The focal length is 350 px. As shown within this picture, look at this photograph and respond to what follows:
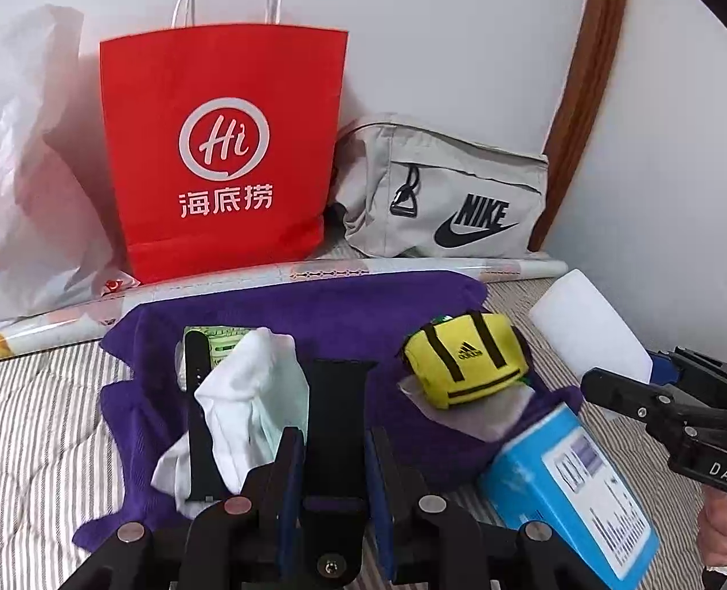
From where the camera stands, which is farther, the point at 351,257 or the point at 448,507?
the point at 351,257

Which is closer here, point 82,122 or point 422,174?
point 82,122

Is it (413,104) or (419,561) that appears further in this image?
(413,104)

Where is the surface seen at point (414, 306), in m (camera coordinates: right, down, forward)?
(0.054, 0.011, 0.370)

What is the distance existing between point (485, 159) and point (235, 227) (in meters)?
0.323

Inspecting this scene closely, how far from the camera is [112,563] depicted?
0.138ft

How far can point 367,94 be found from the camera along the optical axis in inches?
16.75

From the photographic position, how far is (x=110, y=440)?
0.653ft

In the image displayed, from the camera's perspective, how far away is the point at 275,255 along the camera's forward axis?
15.44 inches

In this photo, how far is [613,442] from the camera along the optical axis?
29.2 cm

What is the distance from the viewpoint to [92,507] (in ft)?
0.506

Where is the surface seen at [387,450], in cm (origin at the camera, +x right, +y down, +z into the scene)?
(0.8, 4.7, 10.0)

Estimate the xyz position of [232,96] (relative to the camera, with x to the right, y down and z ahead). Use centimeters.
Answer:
(-11.1, -18.4, 26.6)

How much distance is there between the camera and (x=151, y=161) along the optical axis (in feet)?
0.881

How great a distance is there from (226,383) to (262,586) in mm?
111

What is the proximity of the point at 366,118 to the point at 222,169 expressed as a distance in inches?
6.75

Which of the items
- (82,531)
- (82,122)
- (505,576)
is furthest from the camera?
(82,122)

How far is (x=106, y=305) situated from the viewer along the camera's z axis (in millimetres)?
259

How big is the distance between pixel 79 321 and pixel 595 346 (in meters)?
0.389

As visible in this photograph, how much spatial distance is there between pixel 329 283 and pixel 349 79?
0.282 meters

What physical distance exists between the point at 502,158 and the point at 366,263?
257mm

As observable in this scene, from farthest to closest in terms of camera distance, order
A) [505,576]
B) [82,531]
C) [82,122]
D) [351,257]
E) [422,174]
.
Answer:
[351,257], [422,174], [82,122], [82,531], [505,576]

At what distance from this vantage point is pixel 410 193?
399mm
